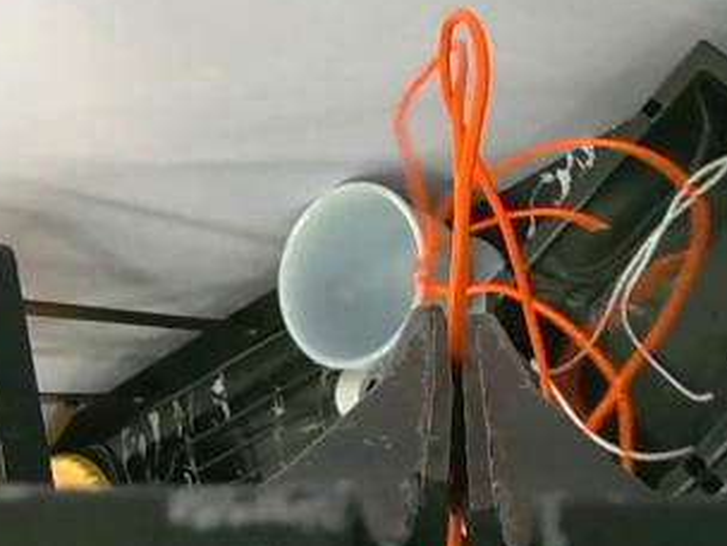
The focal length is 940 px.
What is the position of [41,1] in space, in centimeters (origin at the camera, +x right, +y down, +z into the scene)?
(-9.7, -8.2, 28.9)

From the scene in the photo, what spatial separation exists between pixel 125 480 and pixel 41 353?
0.181 m

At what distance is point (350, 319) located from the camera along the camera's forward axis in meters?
0.460

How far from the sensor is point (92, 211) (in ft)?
1.361

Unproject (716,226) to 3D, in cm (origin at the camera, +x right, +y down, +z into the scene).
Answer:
(16.5, -2.1, 42.2)

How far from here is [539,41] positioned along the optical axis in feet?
1.237

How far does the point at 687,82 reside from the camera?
0.363 meters

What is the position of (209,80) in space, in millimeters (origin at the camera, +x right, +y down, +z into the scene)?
(-56, -71, 348)

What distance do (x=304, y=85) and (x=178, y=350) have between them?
0.223 meters

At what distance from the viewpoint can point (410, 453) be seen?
0.287ft

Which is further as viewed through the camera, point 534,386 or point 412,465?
point 534,386

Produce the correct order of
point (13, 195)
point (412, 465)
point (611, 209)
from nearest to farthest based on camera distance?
point (412, 465) → point (13, 195) → point (611, 209)

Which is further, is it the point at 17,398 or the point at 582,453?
the point at 17,398

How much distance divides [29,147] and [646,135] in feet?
0.791

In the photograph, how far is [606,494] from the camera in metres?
0.077

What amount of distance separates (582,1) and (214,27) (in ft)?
0.469

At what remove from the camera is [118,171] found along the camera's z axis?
39.1 centimetres

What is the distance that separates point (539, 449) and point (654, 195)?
0.364 metres

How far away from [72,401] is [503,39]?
1.049ft

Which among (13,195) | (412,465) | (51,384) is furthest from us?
(51,384)

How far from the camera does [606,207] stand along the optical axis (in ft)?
1.394

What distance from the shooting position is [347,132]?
406mm

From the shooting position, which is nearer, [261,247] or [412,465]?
[412,465]
